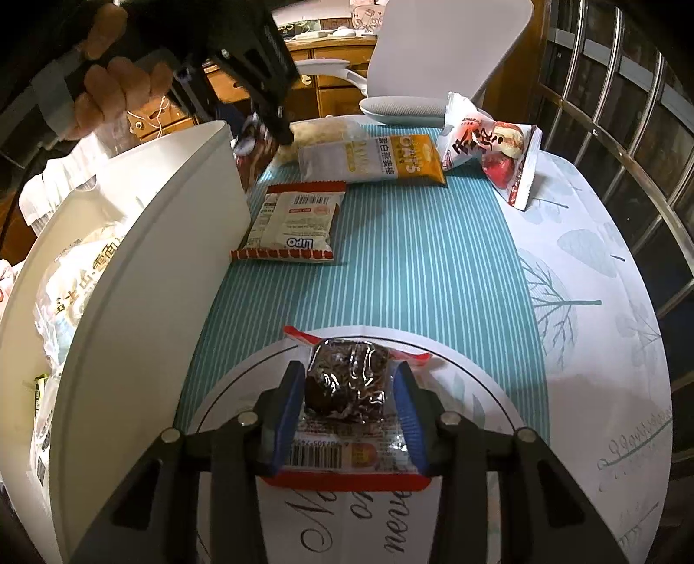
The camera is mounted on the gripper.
the point at (506, 175) depth from viewpoint	18.9 centimeters.
the brownie at (347, 385) depth from viewpoint	11.8 centimeters.
the desk at (433, 260) depth from viewpoint	17.7 centimeters.
the point at (174, 183) depth from viewpoint	10.2 centimeters.
